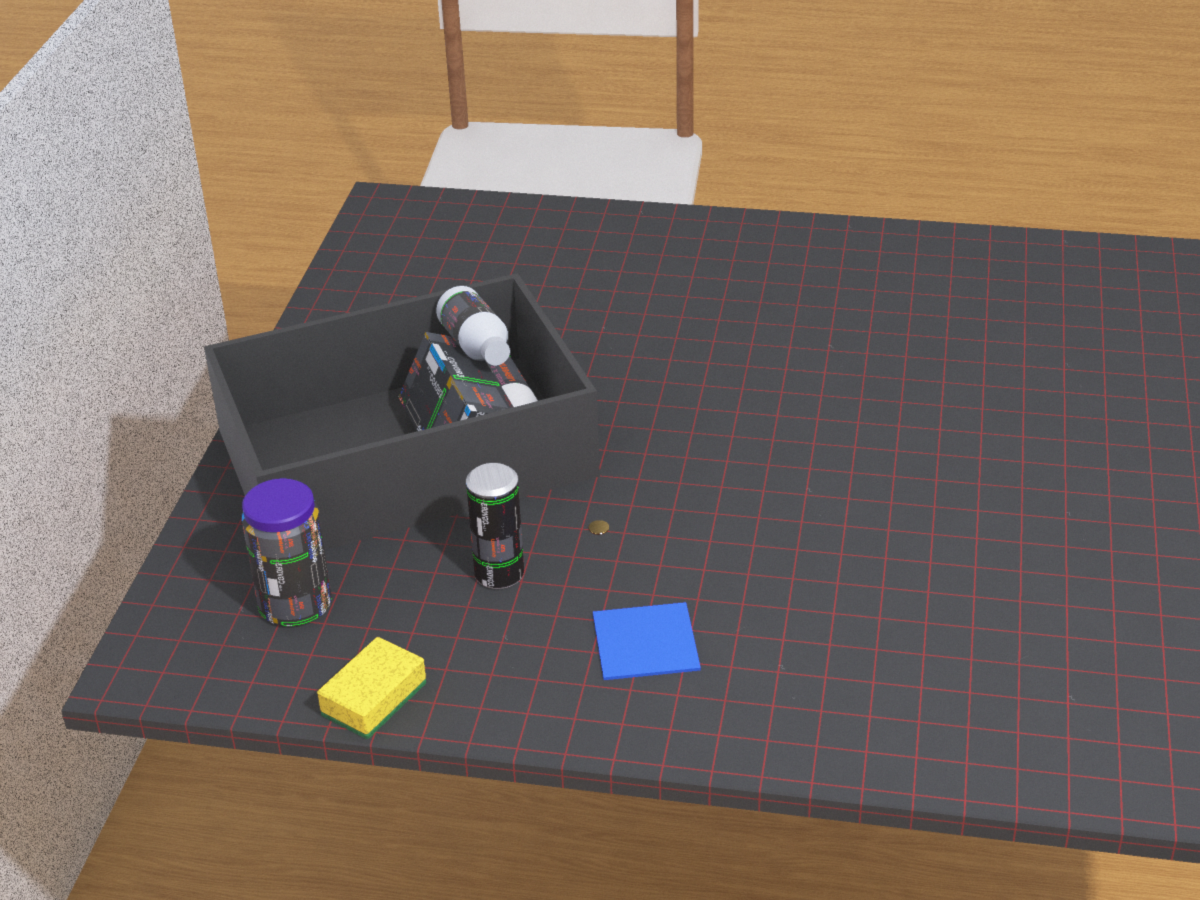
How far do you reckon the can near (x=495, y=525) is from the sponge near (x=372, y=687) (metres)? Digits only. Answer: 0.22
From where this photo was taken, how far away is the coin near (x=598, y=527) (metres)? Digits only. Answer: 2.10
Estimate how far from the lens the spot at pixel (x=439, y=305) is. Give it in metres. Digits only. Answer: 2.24
What's farther from the viewpoint: the can near (x=495, y=525) or the spot at pixel (x=1097, y=6)? Answer: spot at pixel (x=1097, y=6)
Please identify which of the tile near (x=645, y=641) and the spot at pixel (x=54, y=478) is nearest the camera. Answer: tile near (x=645, y=641)
How far away from the viewer does the spot at pixel (x=208, y=406) sit (metres)? Digits only. Answer: 2.89
Please tell me the depth of the sponge near (x=372, y=687) as seen from the camera. Give it in metres. Digits only. Answer: 1.87
